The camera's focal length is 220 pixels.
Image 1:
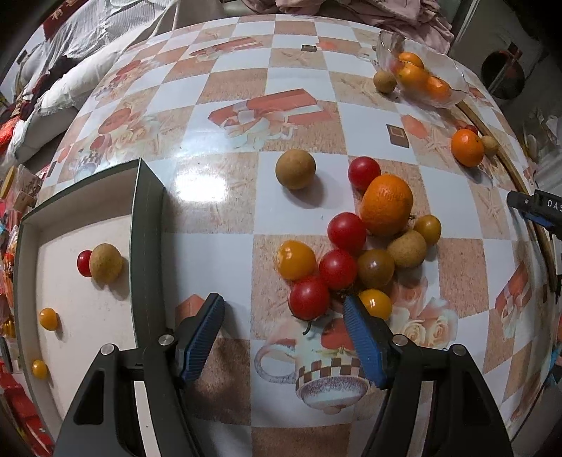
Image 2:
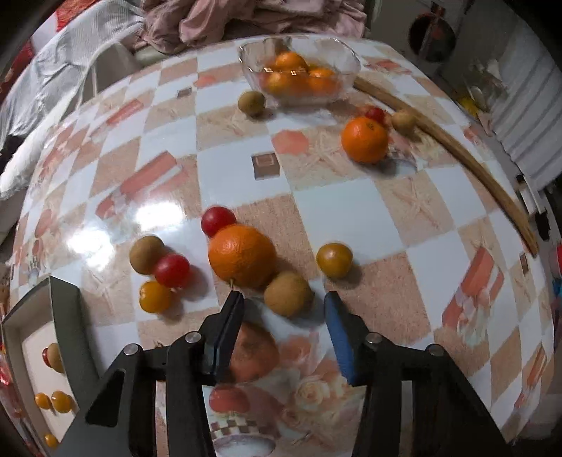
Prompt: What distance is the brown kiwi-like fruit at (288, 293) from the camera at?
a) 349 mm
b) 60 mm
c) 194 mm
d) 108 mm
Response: d)

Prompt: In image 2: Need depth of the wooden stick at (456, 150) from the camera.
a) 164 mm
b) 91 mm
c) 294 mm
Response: a)

